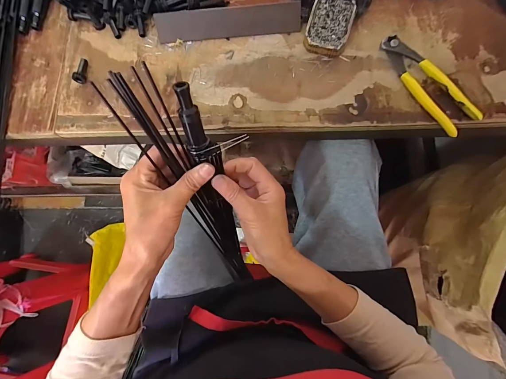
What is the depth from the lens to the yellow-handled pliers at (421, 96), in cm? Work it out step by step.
Opposite edges: (394, 35), (475, 120)
True size parallel to the image plane: about 16.3 cm
Size in the image = sqrt((475 - 394)^2 + (120 - 35)^2) = 117 px
Focal length: about 270 px
Depth = focal length * true size / size in the image = 270 * 16.3 / 117 = 37.6 cm
